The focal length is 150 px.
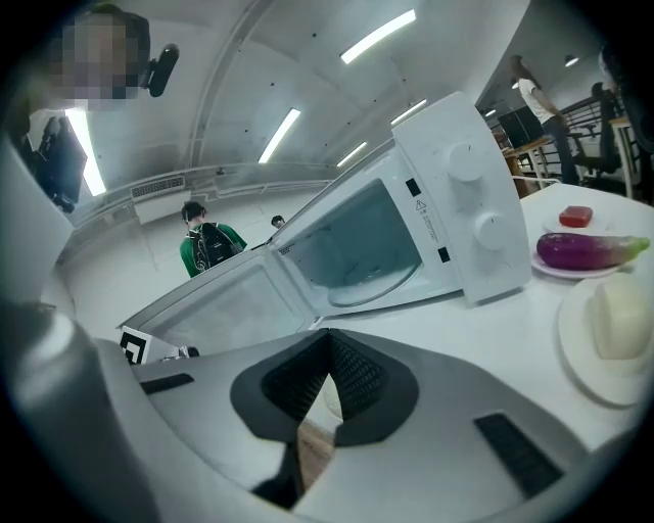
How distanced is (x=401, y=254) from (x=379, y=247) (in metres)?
0.116

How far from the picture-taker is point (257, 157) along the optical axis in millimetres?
3142

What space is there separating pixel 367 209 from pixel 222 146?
344.4cm

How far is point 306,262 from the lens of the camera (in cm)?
43.4

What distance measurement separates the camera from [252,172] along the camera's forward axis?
3.195m

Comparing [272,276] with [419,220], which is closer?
[419,220]

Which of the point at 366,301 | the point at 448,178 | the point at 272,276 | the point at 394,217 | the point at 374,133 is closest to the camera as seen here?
the point at 448,178

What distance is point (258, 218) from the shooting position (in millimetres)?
3417

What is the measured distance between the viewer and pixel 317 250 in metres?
0.490

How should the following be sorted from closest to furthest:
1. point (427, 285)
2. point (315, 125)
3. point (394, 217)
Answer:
point (427, 285)
point (394, 217)
point (315, 125)

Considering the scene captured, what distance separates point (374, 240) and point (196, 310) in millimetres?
494

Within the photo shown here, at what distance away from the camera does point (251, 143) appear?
2.654 m

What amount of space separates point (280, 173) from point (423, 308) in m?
4.619

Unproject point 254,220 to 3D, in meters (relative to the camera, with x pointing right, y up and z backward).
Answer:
(-1.754, 0.824, -3.352)

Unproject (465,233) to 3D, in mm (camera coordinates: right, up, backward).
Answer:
(150, 24, -135)

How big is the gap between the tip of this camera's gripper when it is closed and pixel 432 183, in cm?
17.7

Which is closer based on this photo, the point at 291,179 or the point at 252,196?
the point at 252,196

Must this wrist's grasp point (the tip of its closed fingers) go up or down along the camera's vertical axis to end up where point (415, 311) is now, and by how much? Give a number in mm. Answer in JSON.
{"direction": "down", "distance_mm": 45}

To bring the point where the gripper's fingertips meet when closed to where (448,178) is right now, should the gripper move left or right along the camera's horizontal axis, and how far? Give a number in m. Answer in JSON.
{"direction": "right", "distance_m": 0.129}

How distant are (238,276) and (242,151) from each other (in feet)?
12.312

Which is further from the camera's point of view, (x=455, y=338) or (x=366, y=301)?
(x=366, y=301)

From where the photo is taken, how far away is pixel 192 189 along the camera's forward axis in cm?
211.9

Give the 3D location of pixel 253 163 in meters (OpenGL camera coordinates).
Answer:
(-1.568, 1.896, -2.718)

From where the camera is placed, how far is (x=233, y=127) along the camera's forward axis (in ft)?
6.569

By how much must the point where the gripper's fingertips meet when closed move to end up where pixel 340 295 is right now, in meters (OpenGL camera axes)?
(0.033, -0.041, -0.239)

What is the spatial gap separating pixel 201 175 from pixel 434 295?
3592mm

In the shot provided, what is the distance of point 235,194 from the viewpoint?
2988mm
